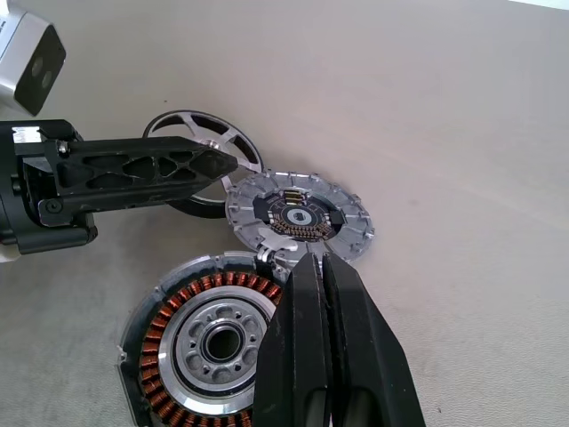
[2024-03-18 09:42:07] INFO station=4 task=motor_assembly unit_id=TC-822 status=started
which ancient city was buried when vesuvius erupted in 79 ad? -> pompeii
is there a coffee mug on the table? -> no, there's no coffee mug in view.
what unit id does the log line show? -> the unit id in the log is TC-822.
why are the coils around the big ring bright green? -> they aren't green, they're copper-orange
please estimate depth for the motor housing located at (214, 342)
(in centimeters) -> 15.9cm
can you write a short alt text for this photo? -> black robot grippers hover around round metal motor parts on a plain pale surface.
